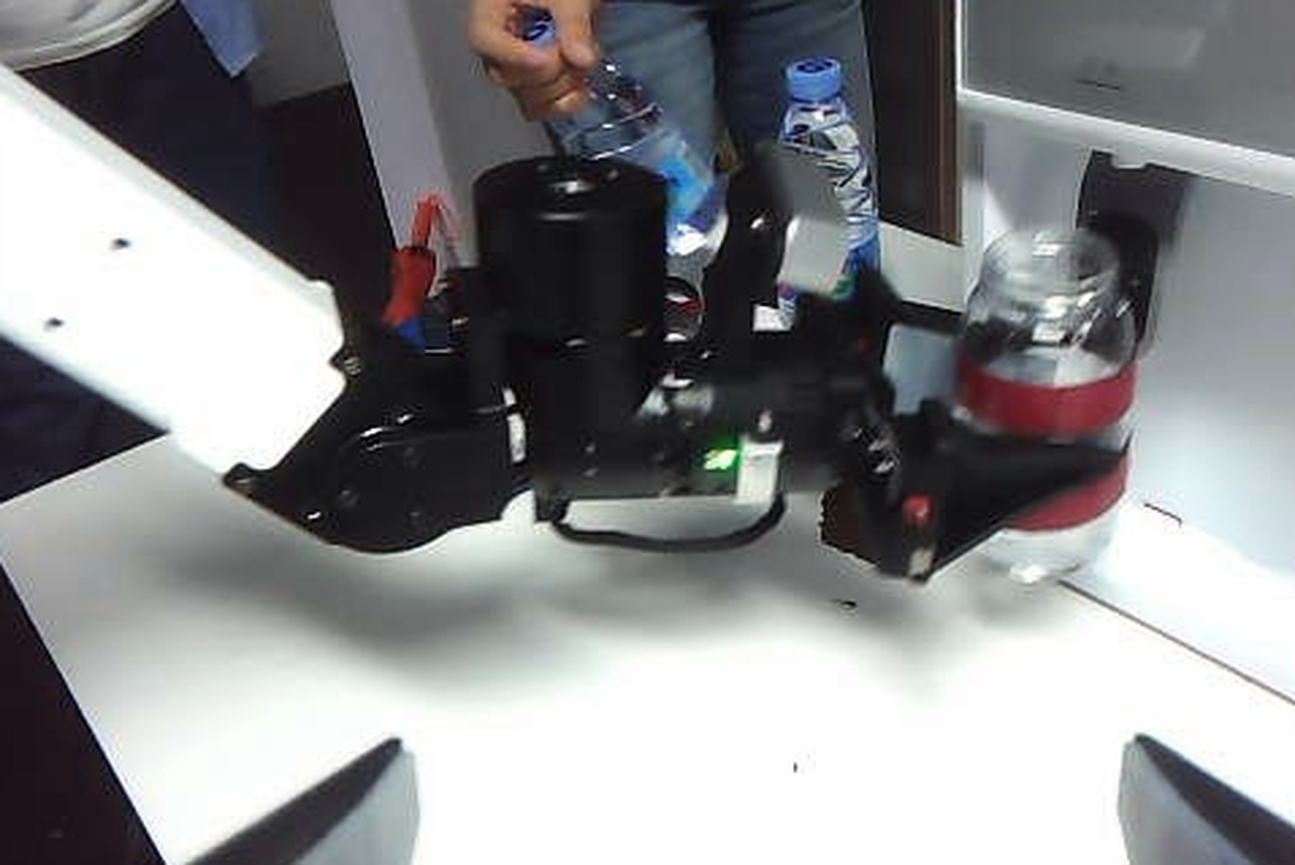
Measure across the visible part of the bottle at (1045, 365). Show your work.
True size ≈ 12.9 cm
Edge pixels: (1045, 231), (1045, 578)
Size in pixels = 578 - 231 = 347 px
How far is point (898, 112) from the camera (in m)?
2.32
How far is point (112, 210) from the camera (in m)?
0.34
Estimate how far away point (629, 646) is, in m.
0.55
